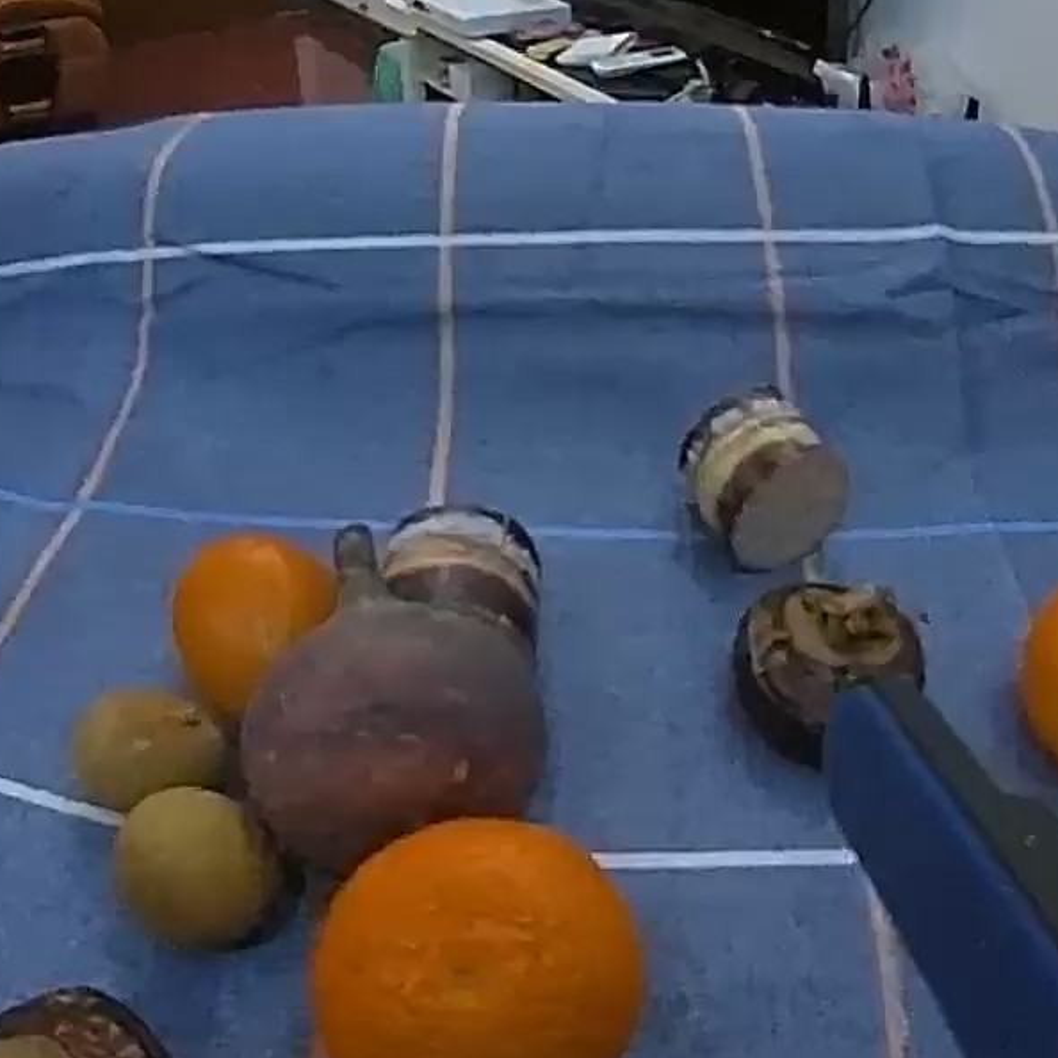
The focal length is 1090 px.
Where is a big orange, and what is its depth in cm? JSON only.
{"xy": [246, 597], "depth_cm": 20.3}
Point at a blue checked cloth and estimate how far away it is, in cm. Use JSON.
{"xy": [118, 348], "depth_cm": 32.0}
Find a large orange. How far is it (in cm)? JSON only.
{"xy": [474, 966], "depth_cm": 12.5}
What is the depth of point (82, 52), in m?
3.07
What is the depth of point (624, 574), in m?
0.24
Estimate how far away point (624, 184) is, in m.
0.30
